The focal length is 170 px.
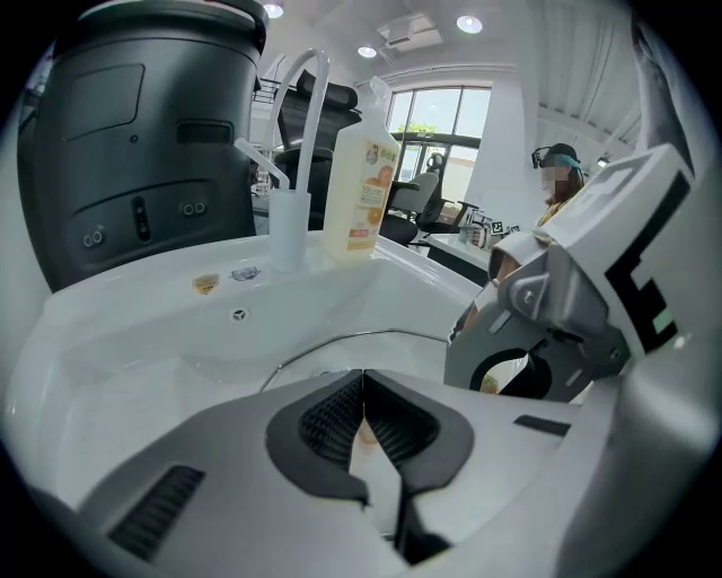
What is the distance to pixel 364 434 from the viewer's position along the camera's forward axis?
0.17 meters

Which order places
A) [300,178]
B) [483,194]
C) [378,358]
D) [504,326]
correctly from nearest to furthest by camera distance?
[504,326] < [300,178] < [378,358] < [483,194]

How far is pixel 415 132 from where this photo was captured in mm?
3840

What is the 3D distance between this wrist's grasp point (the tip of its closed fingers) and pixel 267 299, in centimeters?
17.9

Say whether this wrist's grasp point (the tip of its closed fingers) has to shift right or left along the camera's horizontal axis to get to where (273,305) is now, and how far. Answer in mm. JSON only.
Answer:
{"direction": "left", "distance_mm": 133}

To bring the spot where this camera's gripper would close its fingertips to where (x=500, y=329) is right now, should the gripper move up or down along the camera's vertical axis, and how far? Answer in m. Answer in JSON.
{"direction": "up", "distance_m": 0.031}

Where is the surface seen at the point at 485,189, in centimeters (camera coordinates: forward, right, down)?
(304.6, 283.9, -224.3)

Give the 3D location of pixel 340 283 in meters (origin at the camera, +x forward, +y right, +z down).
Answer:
(0.303, -0.037, -0.006)

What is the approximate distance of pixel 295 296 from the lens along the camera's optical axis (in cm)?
24.7

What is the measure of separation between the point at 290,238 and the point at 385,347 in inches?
10.52

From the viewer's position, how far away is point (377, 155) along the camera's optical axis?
8.73 inches

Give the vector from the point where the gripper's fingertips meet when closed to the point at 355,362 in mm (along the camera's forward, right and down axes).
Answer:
(200, -17, 91)

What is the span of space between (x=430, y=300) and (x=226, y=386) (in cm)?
36.7

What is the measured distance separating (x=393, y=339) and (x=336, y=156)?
35.0cm

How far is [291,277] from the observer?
0.778 feet

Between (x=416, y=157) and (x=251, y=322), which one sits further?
(x=416, y=157)

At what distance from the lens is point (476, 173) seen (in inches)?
120.55

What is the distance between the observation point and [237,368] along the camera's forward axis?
0.21 m

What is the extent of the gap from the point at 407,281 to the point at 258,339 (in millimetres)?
280

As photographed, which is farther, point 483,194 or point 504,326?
point 483,194

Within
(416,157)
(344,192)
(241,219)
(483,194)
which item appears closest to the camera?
(344,192)

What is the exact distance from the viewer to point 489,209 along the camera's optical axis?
3145 mm

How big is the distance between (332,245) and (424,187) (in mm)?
967

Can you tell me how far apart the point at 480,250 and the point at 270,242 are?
2.738ft

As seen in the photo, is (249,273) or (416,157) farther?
(416,157)

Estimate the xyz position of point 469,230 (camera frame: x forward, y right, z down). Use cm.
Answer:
(73.3, 53.7, -27.9)

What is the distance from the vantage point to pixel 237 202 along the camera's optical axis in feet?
1.12
